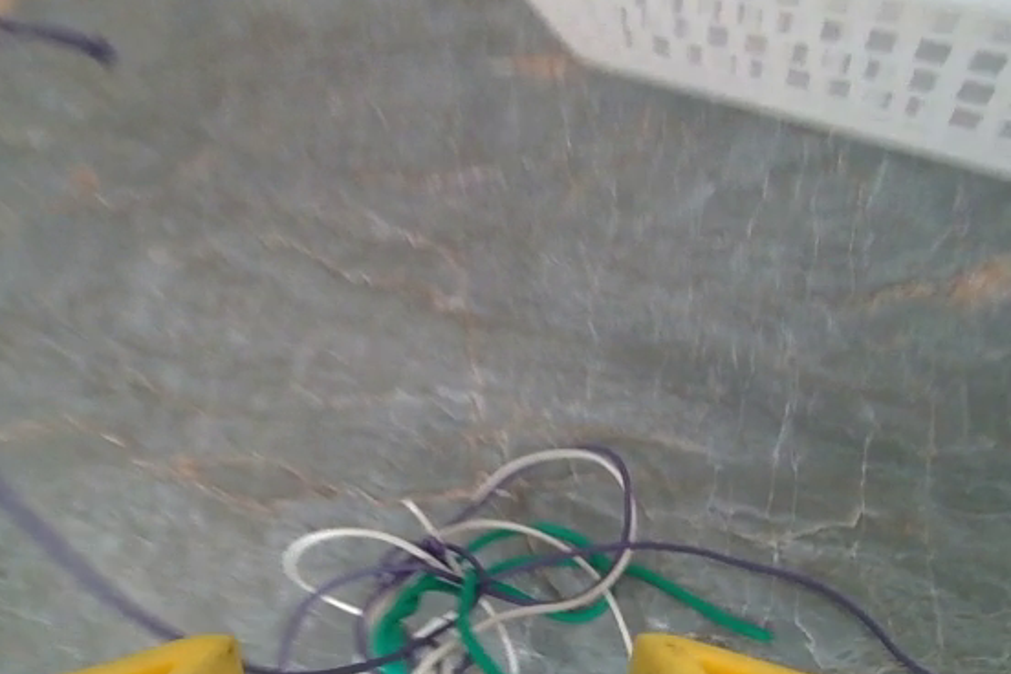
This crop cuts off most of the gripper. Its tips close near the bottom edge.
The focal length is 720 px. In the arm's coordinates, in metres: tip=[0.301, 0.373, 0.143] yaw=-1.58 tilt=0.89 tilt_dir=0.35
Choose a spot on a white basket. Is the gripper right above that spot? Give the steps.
White basket: at (891, 55)
Spot straight below the gripper: (609, 669)
Error right in the image ≈ 0.086 m
Error up in the image ≈ 0.129 m
Image right, in the arm's axes = (cos(yaw), sin(yaw)) = (cos(-1.58), sin(-1.58)) = (-0.009, -1.000)
Image up, in the arm's axes = (-sin(yaw), cos(yaw)) = (1.000, -0.009)
Move = error right * image right + error up * image up = 0.086 * (-0.009, -1.000) + 0.129 * (1.000, -0.009) = (0.128, -0.087) m
Target = tip + move = (0.301, 0.373) + (0.128, -0.087) = (0.429, 0.286) m
Length of the move = sqrt(0.128^2 + (-0.087)^2) = 0.155 m
Lined up (within 0.02 m)? 0.155 >= 0.02, so no
